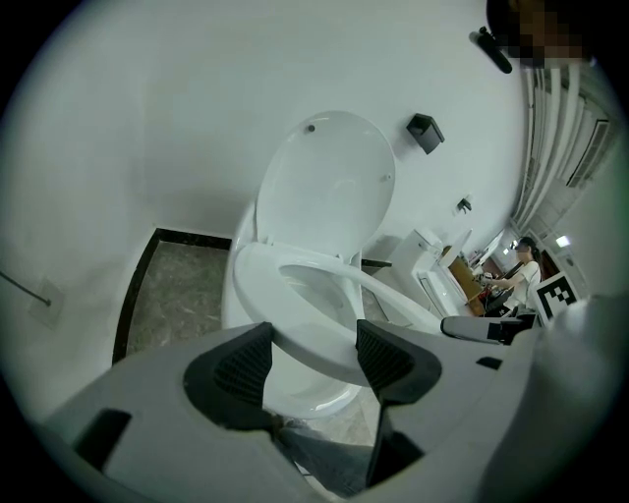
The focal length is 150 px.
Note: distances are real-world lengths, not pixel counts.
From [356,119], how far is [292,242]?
363 millimetres

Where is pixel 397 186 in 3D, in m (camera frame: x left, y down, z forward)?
(-0.499, -0.388, 0.789)

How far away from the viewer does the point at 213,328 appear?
0.519m

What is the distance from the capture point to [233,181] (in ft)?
1.821

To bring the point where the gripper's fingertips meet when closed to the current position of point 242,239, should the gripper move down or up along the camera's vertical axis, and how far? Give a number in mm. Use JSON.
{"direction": "up", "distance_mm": 81}

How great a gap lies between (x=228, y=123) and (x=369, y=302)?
1340mm

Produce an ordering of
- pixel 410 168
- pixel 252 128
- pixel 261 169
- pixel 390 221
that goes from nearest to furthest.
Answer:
pixel 252 128, pixel 261 169, pixel 410 168, pixel 390 221

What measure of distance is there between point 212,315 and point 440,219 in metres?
1.908

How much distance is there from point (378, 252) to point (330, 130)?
121.6cm

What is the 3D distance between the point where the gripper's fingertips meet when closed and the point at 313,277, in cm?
34.0

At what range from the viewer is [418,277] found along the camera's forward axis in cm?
89.0

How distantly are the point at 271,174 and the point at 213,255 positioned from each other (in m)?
0.674

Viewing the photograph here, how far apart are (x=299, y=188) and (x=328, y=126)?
0.162 metres

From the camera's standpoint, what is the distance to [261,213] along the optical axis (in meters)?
0.355

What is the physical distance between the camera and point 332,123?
275 millimetres

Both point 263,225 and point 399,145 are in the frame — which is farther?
point 399,145

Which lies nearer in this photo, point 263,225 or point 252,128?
point 263,225

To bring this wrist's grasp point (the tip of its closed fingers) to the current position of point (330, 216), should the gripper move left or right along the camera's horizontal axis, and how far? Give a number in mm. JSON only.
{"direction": "right", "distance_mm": 38}

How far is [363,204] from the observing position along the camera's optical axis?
0.417 metres

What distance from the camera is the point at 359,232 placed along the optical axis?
1.515ft

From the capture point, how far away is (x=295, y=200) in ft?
1.200

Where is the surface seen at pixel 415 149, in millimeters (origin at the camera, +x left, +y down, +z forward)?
(-539, -542, 617)

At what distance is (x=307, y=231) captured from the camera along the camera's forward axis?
1.395ft

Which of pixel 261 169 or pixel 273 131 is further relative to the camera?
pixel 261 169

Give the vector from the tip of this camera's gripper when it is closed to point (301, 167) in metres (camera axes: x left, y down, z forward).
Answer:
(0.040, -0.248, 0.211)

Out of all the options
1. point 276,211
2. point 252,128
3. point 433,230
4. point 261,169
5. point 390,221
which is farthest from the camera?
point 433,230

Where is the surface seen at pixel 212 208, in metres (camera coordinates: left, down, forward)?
(0.487, -0.199, 0.614)
